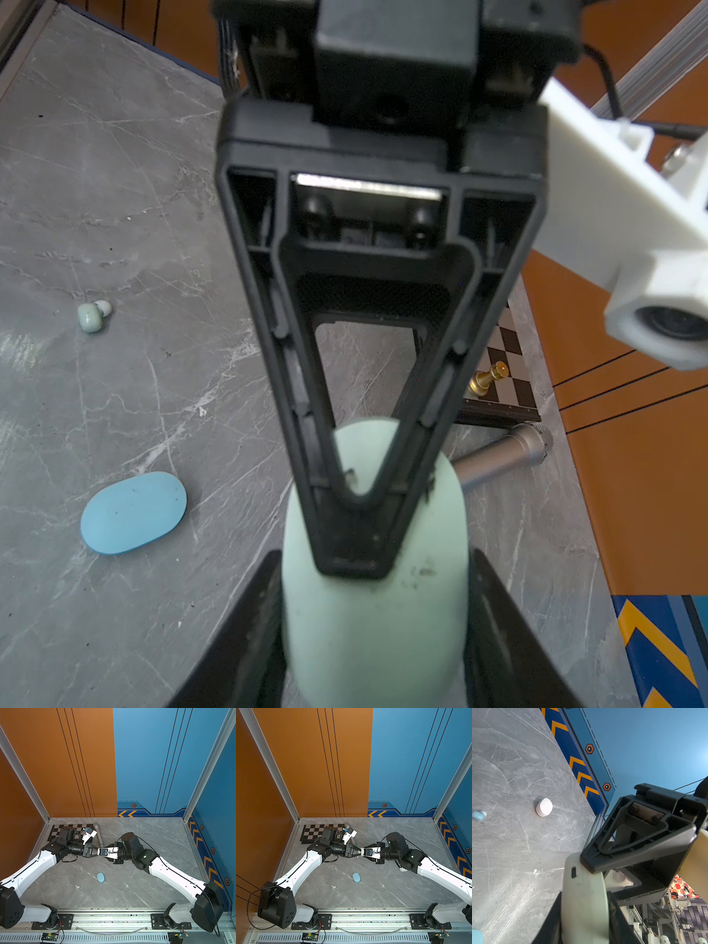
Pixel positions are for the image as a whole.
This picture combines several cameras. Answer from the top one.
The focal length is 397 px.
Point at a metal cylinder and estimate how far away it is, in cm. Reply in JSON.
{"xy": [503, 453], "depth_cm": 44.8}
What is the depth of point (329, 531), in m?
0.079
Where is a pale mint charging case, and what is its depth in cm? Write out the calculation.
Position in the image: (375, 612)
Edge pixels: (281, 580), (468, 580)
Size in the image = 468 - 281 = 187 px
Physical size ≈ 3.9 cm
Depth = focal length · physical size / size in the image = 397 · 3.9 / 187 = 8.3 cm
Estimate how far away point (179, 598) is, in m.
0.268
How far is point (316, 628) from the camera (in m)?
0.079
